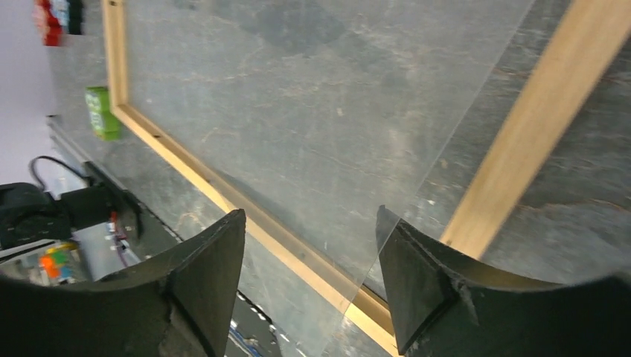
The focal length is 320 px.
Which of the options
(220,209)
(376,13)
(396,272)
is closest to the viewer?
(396,272)

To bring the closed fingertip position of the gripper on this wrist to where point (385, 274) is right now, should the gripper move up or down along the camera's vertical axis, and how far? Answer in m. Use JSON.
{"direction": "down", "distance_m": 0.021}

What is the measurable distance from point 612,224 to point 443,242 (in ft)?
0.24

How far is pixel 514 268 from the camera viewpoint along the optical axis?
0.542 feet

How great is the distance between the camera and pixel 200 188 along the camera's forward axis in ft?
1.06

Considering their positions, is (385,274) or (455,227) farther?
(455,227)

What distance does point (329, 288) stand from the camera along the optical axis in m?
0.26

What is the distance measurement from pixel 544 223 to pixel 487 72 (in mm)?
77

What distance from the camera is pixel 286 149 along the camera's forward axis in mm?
250

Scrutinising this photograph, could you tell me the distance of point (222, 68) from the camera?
27.5cm

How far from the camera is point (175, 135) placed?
0.36 meters

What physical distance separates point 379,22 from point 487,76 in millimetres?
65

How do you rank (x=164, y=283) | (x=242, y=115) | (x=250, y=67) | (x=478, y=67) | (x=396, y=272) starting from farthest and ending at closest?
1. (x=242, y=115)
2. (x=250, y=67)
3. (x=478, y=67)
4. (x=396, y=272)
5. (x=164, y=283)

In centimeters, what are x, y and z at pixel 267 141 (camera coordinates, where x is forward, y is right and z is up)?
(26.2, -3.8, 3.1)

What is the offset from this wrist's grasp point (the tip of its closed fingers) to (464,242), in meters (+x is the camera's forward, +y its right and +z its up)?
(0.026, 0.084, -0.018)

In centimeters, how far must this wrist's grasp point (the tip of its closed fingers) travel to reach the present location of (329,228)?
9.5

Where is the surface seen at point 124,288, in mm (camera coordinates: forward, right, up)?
(58, -34, -20)

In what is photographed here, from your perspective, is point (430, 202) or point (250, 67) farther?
point (250, 67)

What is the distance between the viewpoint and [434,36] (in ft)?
0.53

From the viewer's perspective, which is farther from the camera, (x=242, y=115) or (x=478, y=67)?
(x=242, y=115)

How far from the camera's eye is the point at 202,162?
334 millimetres

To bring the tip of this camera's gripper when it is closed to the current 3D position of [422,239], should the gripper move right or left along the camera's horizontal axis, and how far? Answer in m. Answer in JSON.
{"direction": "right", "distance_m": 0.037}

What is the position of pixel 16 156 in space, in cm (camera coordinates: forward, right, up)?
(66.6, -62.0, 4.8)

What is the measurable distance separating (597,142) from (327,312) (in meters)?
0.21

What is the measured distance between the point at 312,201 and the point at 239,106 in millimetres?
103

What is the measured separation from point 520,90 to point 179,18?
0.29 m

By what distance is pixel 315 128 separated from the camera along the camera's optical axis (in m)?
0.23
